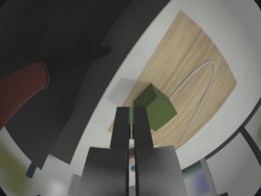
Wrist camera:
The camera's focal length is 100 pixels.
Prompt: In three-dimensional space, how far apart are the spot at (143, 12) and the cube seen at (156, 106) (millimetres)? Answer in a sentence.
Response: The spot at (143, 12) and the cube seen at (156, 106) sit about 997 mm from each other.

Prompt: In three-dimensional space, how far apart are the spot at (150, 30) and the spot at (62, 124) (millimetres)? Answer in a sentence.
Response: The spot at (150, 30) and the spot at (62, 124) sit about 1296 mm from each other.

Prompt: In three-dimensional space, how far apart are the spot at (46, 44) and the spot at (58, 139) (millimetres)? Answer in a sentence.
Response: The spot at (46, 44) and the spot at (58, 139) sit about 2443 mm from each other.

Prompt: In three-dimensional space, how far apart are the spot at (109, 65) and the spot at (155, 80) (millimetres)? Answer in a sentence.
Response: The spot at (109, 65) and the spot at (155, 80) sit about 875 mm from each other.

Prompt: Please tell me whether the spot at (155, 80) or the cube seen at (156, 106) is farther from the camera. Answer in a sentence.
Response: For the spot at (155, 80) versus the cube seen at (156, 106), the deeper object is the spot at (155, 80).

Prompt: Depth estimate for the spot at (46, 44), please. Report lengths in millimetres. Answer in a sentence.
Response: Judging by eye, the spot at (46, 44) is 218 mm from the camera.

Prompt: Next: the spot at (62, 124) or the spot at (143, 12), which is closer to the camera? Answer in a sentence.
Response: Between the spot at (143, 12) and the spot at (62, 124), the nearer to the camera turns out to be the spot at (143, 12).

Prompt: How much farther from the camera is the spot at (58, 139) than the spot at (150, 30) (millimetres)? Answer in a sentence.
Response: The difference in camera distance, the spot at (58, 139) minus the spot at (150, 30), is 1633 mm.

